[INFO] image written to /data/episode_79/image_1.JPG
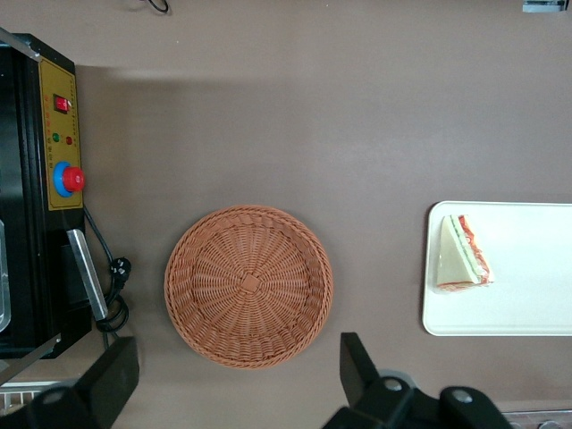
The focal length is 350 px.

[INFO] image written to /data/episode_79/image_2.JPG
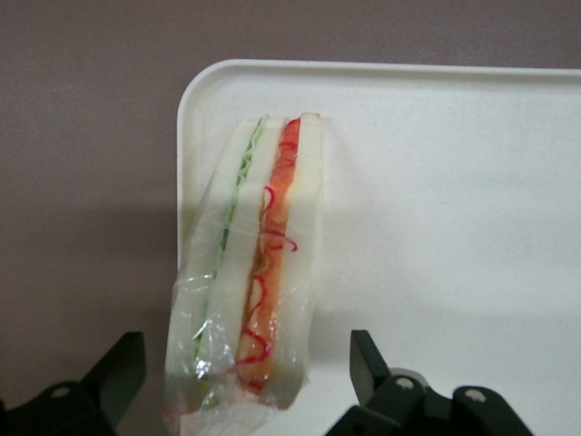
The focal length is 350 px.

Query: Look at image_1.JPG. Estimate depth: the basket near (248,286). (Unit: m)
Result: Roughly 0.644 m from the viewpoint.
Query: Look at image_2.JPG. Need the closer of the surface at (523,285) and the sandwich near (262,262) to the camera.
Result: Looks like the sandwich near (262,262).
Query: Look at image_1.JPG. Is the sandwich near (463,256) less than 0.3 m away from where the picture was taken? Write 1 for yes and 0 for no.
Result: 0
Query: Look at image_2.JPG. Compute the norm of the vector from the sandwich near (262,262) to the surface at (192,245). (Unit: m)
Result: Looks like 0.031 m.
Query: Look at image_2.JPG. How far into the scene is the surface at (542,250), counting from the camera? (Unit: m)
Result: Roughly 0.204 m.
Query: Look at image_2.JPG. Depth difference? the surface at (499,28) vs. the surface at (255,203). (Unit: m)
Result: Something like 0.026 m.
